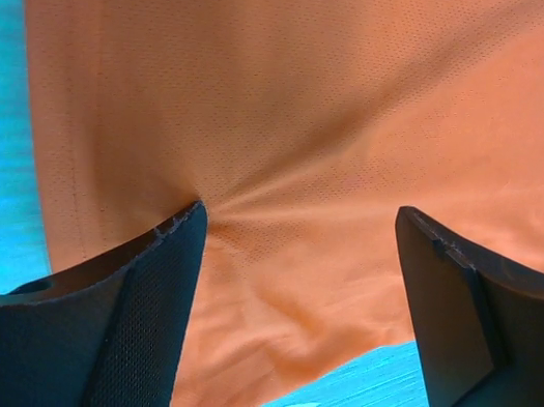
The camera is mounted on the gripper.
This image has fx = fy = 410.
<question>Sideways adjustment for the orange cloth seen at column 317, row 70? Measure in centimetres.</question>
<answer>right: 0.5</answer>
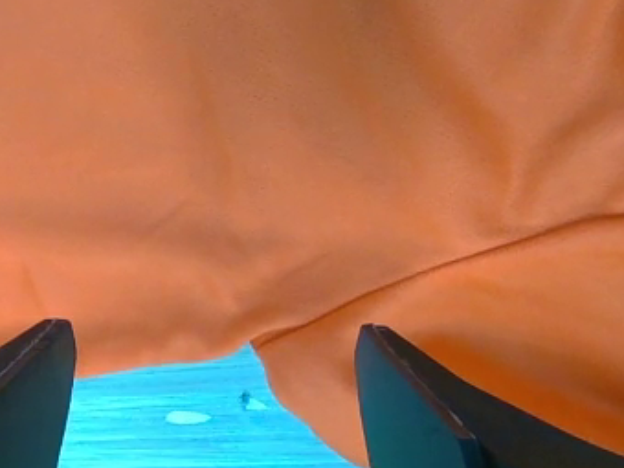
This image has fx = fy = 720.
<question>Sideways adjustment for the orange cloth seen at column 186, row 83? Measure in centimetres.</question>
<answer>left: 0.8</answer>
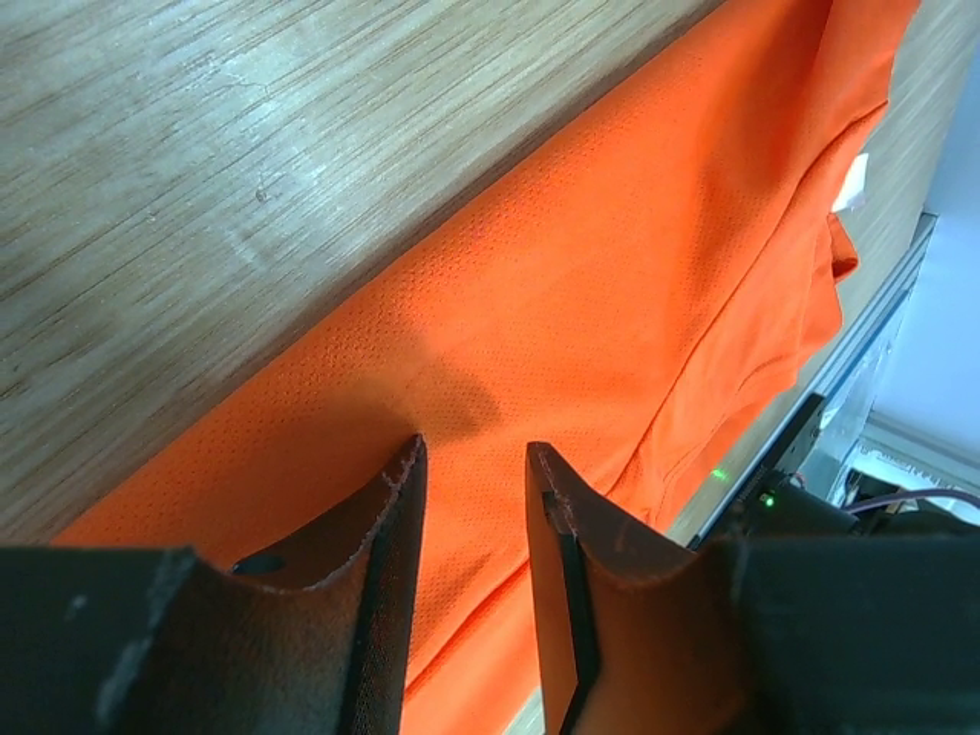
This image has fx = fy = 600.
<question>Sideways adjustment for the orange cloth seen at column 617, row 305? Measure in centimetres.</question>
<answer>right: 4.2</answer>
